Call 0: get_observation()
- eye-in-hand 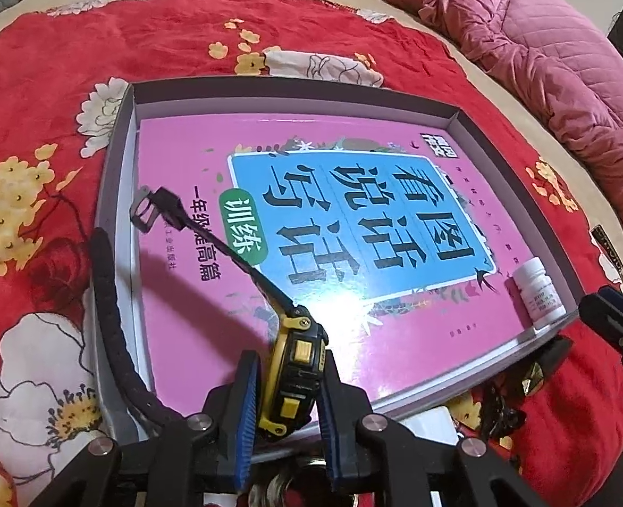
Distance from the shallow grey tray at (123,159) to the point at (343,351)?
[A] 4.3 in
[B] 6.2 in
[B] 6.2 in
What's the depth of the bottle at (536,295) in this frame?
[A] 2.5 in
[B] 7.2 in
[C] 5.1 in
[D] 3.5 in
[B] 7.2 in
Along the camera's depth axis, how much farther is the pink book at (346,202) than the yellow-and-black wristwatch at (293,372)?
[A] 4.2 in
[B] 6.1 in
[A] 4.2 in
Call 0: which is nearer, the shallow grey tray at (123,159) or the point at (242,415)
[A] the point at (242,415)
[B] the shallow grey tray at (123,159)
[A] the point at (242,415)
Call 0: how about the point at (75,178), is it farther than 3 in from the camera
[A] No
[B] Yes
[B] Yes
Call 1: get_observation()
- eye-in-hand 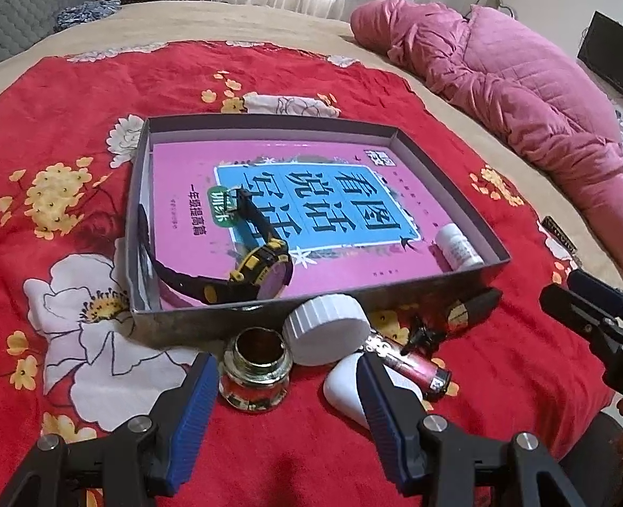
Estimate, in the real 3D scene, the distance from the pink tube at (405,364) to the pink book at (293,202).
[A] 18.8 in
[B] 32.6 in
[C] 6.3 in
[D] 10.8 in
[C] 6.3 in
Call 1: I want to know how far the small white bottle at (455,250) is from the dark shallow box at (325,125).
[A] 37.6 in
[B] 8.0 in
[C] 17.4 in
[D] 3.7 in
[B] 8.0 in
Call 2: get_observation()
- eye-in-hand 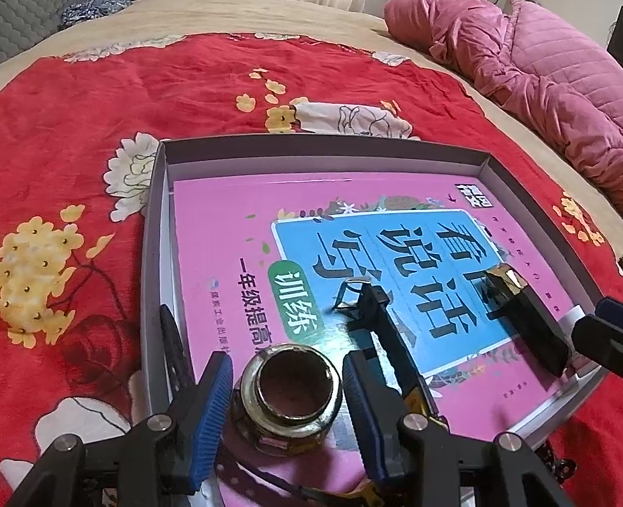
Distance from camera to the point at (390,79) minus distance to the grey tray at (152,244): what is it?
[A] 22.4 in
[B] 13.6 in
[B] 13.6 in
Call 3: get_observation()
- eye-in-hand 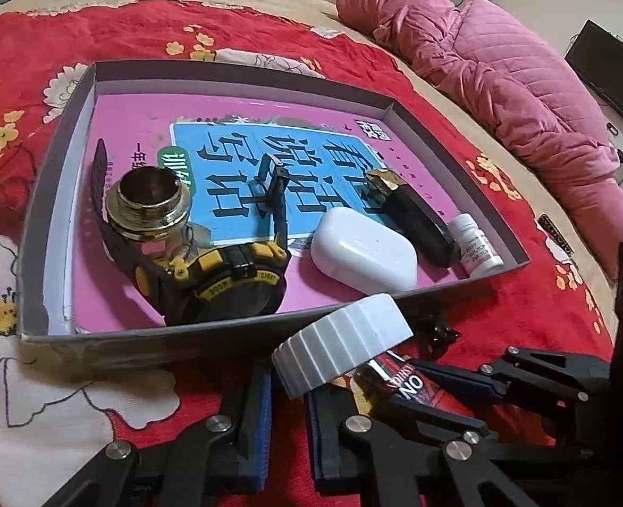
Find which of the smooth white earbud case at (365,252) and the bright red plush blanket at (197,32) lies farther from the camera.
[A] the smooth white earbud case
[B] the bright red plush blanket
[B] the bright red plush blanket
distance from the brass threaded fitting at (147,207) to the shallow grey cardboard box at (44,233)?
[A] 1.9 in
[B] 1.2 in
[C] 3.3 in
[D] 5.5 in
[A] 1.9 in
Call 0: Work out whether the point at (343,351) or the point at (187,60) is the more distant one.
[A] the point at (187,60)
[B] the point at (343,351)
[A] the point at (187,60)
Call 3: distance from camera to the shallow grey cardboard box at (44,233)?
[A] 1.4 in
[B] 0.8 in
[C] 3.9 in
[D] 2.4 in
[C] 3.9 in
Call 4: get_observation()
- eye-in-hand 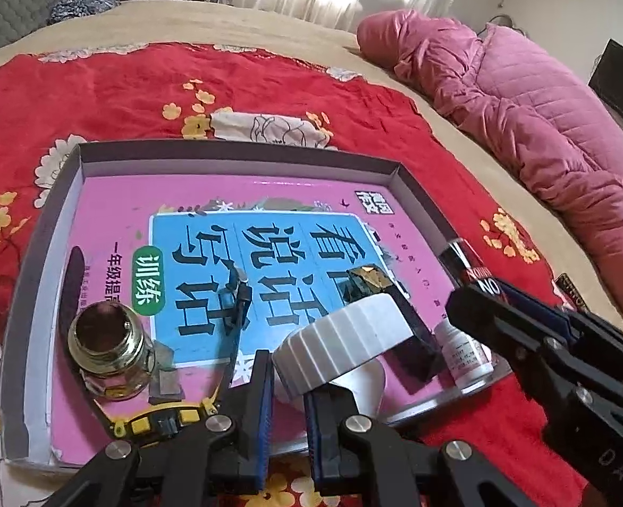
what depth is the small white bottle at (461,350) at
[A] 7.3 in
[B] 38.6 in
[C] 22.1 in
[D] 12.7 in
[A] 7.3 in
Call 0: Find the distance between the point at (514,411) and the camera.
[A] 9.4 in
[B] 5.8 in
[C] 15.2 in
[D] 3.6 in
[B] 5.8 in
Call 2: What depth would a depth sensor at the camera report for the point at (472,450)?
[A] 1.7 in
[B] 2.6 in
[B] 2.6 in
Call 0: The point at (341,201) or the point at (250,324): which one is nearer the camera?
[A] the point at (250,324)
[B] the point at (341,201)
[A] the point at (250,324)
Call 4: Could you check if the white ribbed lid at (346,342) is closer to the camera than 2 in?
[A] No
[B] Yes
[A] No
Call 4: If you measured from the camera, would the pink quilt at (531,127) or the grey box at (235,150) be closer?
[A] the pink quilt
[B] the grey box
[B] the grey box
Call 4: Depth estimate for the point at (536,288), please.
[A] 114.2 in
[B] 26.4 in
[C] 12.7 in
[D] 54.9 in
[C] 12.7 in
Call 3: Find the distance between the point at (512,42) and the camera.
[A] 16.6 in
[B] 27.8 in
[B] 27.8 in
